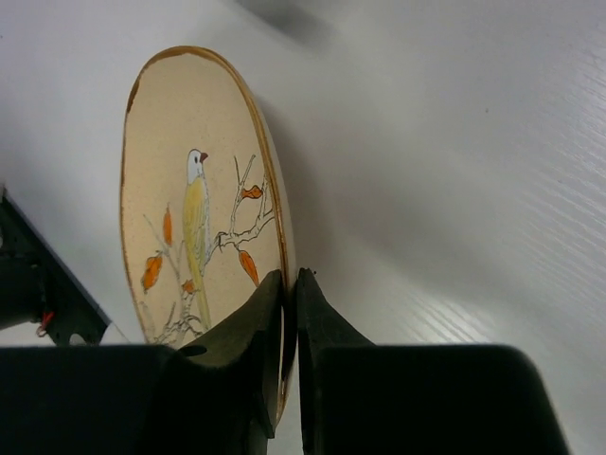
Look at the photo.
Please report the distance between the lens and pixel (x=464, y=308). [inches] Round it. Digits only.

6

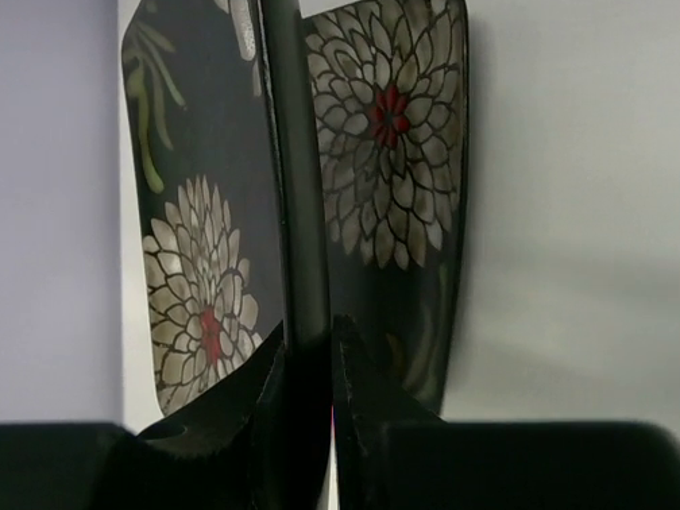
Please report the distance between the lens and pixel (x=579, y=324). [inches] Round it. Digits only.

7

